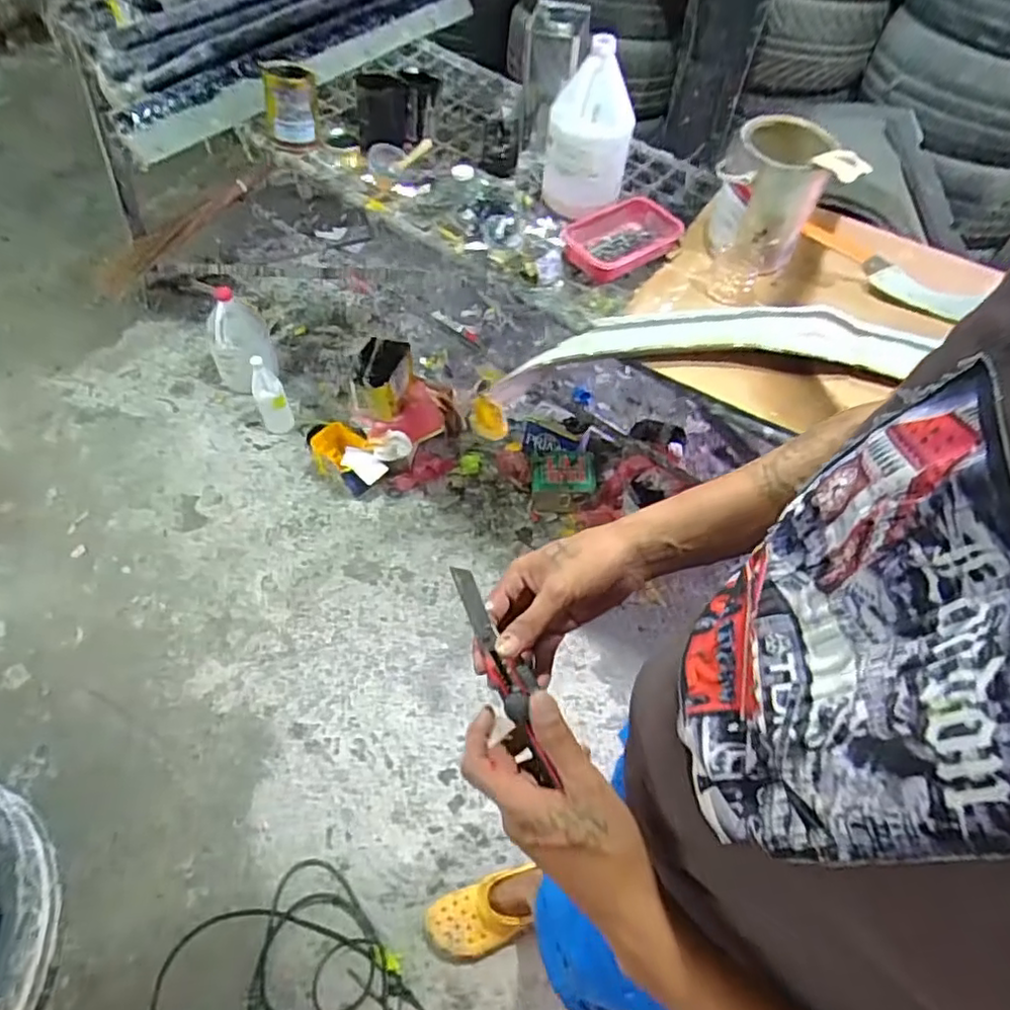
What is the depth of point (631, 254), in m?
1.213
